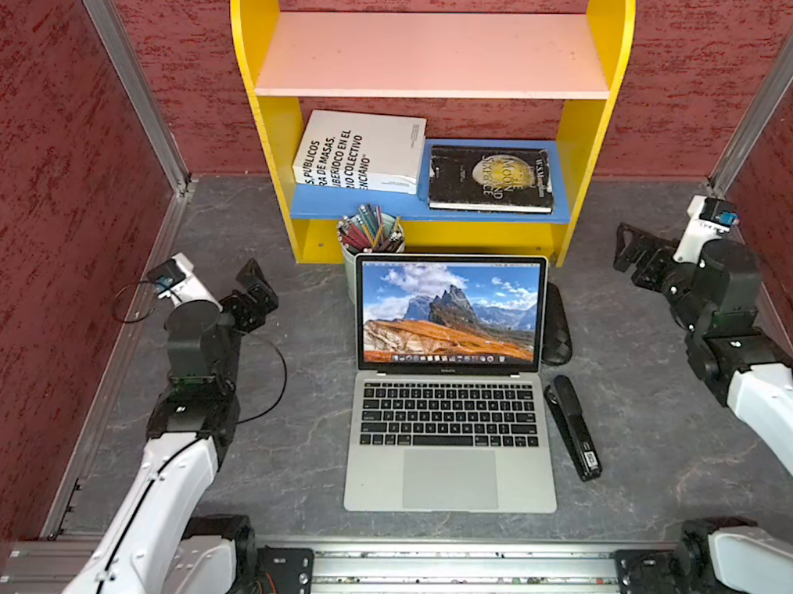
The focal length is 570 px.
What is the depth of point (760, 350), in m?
0.604
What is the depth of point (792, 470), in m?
0.513
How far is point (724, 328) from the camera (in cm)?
63.7
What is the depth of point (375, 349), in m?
0.927
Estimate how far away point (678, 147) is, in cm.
121.1
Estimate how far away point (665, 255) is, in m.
0.732
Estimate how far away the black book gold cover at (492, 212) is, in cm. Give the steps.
Edges: (431, 212), (553, 211)
Real size ≈ 20.9 cm
Size in pixels = sqrt((553 - 431)^2 + (212 - 211)^2) = 122 px
Depth = focal length * real size / size in pixels = 570 * 20.9 / 122 = 97.6 cm
